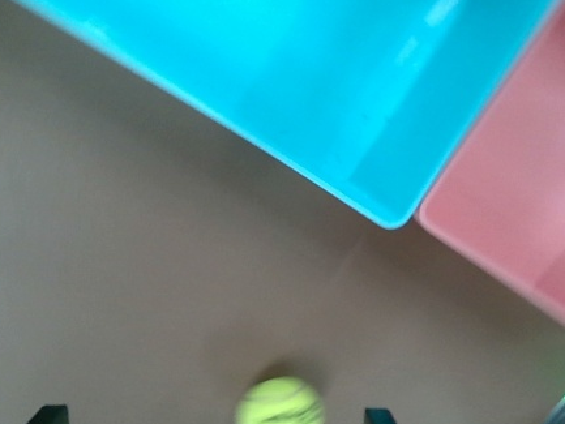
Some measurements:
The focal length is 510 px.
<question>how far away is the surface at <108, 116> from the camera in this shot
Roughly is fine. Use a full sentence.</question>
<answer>The range from the camera to the surface at <108, 116> is 39 centimetres.</answer>
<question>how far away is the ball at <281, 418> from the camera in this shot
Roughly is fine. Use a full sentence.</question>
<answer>The range from the camera to the ball at <281, 418> is 43 centimetres.</answer>
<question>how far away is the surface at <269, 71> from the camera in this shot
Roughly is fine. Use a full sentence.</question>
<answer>The range from the camera to the surface at <269, 71> is 40 centimetres.</answer>
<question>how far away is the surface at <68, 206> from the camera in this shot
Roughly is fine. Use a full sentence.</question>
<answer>The range from the camera to the surface at <68, 206> is 40 centimetres.</answer>
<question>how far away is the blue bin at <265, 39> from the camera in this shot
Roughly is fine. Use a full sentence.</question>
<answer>The range from the camera to the blue bin at <265, 39> is 40 centimetres.</answer>
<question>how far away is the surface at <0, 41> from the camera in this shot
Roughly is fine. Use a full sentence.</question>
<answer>The range from the camera to the surface at <0, 41> is 36 centimetres.</answer>
